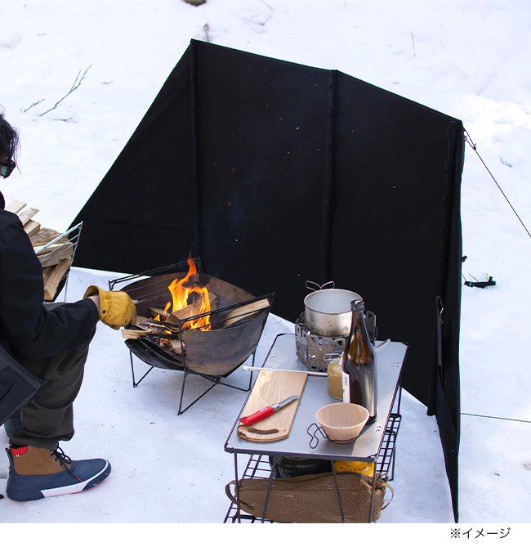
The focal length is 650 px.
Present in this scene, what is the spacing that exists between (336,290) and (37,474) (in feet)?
5.51

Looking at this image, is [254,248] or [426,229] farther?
[254,248]

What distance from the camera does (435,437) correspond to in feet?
11.6

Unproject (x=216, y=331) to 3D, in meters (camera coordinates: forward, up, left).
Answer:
(3.52, -0.29, 0.26)

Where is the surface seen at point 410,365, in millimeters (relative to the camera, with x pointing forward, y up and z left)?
(3777, -505, -842)

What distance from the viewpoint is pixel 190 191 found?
4.99m

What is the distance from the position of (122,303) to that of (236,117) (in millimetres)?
1957

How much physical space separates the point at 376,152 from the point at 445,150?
0.56m

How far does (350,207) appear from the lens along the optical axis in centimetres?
398

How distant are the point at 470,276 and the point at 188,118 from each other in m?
2.60

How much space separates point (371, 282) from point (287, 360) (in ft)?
3.81

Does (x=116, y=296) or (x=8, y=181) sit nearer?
(x=116, y=296)

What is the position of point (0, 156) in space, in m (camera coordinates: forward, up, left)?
(2.67, 0.50, 1.09)

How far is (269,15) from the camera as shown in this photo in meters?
10.1

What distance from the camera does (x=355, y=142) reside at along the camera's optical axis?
383cm

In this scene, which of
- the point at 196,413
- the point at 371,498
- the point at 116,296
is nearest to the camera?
the point at 371,498

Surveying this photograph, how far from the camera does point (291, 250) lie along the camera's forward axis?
14.8 feet

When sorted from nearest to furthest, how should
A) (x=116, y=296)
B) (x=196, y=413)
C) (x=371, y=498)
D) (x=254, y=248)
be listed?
(x=371, y=498) → (x=116, y=296) → (x=196, y=413) → (x=254, y=248)

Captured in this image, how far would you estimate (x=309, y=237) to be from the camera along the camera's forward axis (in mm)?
4363

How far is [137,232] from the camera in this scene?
5.25 meters

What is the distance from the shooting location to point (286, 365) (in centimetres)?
294

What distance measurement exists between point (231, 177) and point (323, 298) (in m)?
1.86

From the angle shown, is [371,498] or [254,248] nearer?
[371,498]
